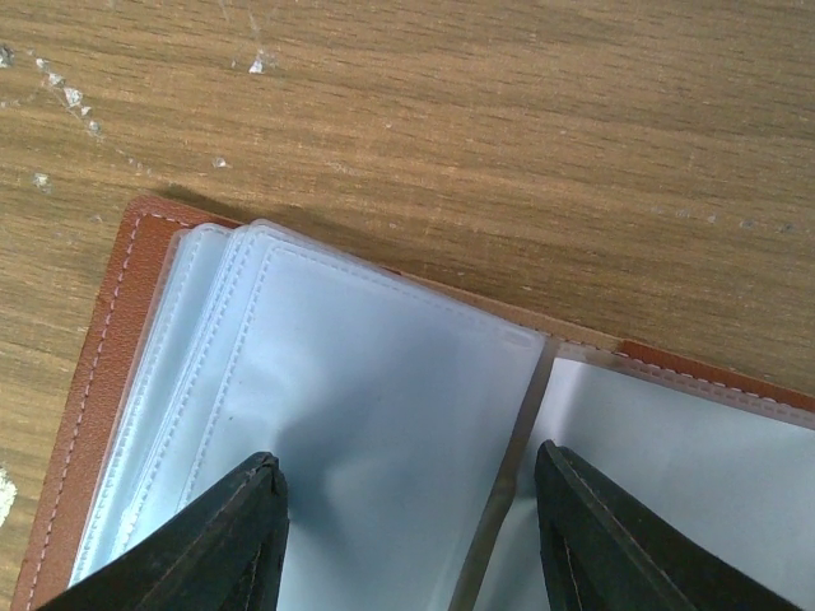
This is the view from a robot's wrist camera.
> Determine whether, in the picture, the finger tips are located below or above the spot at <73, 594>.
above
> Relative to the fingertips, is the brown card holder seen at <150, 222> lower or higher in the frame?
higher
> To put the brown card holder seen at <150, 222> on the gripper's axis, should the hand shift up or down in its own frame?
up
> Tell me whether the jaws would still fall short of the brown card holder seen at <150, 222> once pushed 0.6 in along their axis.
yes
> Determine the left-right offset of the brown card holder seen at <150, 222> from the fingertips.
left by 5.5 cm
